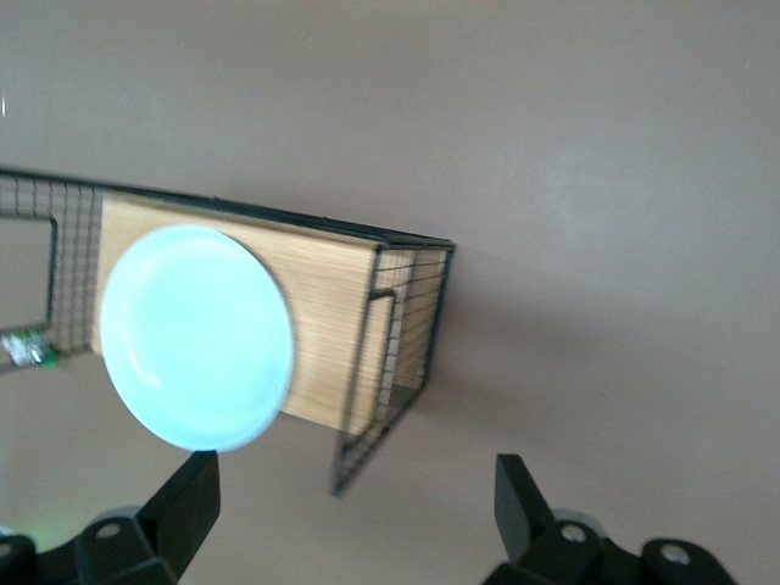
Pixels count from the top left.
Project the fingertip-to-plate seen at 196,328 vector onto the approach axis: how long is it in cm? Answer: about 23.3 cm
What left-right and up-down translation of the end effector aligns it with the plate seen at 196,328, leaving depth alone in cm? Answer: 15.1 cm to the left, 0.5 cm up
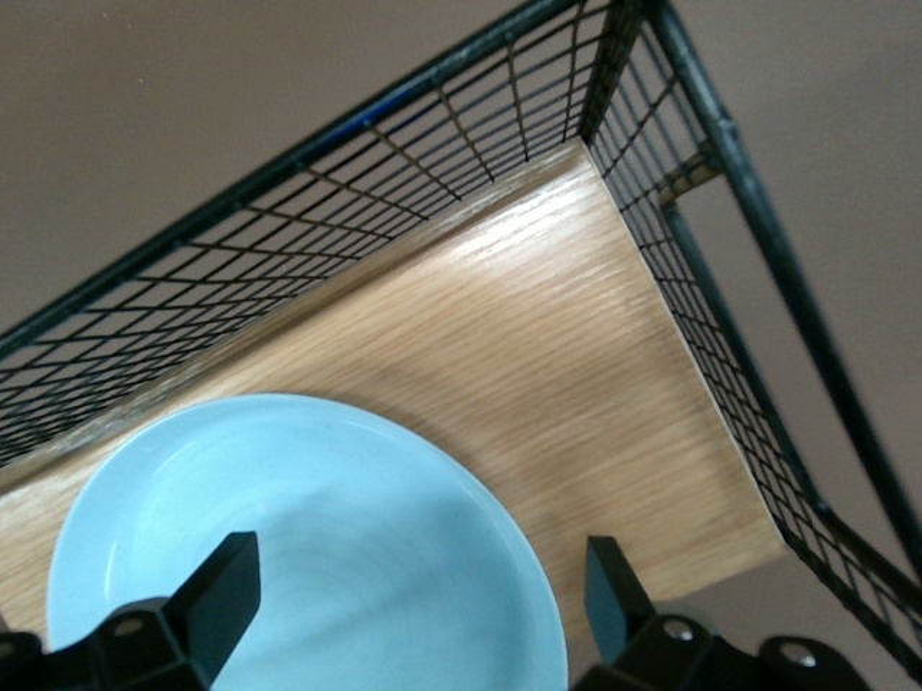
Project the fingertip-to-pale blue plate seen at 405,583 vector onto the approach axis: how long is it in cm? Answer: about 2.7 cm
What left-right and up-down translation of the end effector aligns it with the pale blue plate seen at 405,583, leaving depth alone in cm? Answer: 1.0 cm to the left, 2.6 cm down
